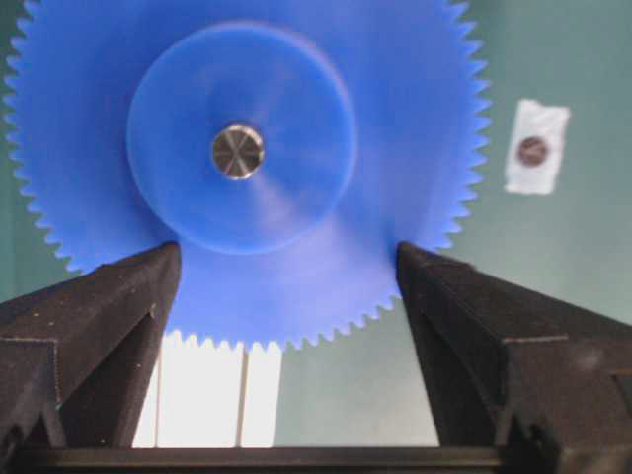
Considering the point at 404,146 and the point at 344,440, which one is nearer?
the point at 404,146

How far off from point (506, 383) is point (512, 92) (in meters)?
0.16

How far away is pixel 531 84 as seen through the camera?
0.23 meters

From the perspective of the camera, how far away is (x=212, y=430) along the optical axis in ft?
0.86

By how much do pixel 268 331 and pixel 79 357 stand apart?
95 mm

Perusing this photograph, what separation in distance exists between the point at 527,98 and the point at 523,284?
2.89 inches

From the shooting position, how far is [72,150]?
0.17 metres

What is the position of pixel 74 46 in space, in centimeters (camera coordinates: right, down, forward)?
(-6.1, -5.0, 16.7)

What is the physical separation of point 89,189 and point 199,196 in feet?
0.11

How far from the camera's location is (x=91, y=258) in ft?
0.60

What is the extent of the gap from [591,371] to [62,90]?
0.479 ft

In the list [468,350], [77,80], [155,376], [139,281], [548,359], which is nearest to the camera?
[548,359]

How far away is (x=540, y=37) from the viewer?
227 mm

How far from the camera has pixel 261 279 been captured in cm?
18.9

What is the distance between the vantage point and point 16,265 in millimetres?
249

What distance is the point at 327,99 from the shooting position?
6.49 inches

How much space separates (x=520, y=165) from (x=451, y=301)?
0.450 feet

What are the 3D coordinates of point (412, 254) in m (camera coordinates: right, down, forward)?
(0.025, 0.005, 0.148)

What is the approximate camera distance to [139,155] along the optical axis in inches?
6.70

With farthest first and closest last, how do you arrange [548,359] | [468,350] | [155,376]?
[155,376], [468,350], [548,359]

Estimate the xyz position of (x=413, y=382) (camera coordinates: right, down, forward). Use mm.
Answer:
(45, 63, 263)

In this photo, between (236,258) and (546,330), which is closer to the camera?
(546,330)

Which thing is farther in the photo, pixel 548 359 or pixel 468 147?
pixel 468 147
